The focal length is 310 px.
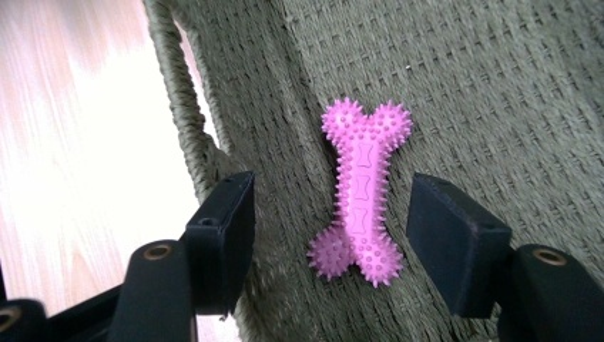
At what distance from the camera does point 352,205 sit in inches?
7.48

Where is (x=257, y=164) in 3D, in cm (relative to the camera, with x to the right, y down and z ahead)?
(-3.3, -0.5, 23.2)

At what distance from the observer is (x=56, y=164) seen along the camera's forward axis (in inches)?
10.54

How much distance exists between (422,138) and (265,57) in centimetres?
13.4

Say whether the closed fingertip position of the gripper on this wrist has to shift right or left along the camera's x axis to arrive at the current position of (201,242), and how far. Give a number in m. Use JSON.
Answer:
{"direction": "left", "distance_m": 0.031}

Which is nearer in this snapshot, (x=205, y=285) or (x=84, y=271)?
(x=205, y=285)

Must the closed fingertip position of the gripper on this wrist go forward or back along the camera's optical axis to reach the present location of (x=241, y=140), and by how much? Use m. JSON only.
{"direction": "forward", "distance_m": 0.086}

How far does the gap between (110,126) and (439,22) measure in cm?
27.9

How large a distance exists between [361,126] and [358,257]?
0.265ft

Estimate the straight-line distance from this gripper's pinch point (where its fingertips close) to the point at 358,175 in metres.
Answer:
0.084

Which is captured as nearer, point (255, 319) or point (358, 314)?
point (255, 319)

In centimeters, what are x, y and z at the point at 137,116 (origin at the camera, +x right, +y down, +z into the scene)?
(-13.9, -4.6, 26.2)

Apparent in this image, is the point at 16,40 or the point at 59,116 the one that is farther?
the point at 16,40

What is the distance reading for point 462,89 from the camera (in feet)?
0.719

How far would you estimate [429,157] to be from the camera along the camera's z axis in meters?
0.216

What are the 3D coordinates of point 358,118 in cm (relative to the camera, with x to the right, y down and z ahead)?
(3.6, -3.3, 19.8)

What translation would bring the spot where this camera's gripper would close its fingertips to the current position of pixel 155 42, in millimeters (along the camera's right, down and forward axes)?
(-69, -60, 14)

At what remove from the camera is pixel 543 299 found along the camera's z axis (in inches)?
2.08

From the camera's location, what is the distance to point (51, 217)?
26.1cm

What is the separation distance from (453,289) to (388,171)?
128 mm

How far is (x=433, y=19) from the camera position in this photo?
22.9 centimetres

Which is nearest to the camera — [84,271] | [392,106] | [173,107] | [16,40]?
[173,107]

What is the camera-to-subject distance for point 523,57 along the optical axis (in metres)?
0.216

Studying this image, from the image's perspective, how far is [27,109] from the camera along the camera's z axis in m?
0.281

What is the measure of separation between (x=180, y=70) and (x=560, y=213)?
240 millimetres

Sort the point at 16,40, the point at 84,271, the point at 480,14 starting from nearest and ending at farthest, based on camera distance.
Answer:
the point at 480,14
the point at 84,271
the point at 16,40

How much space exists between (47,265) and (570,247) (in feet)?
1.275
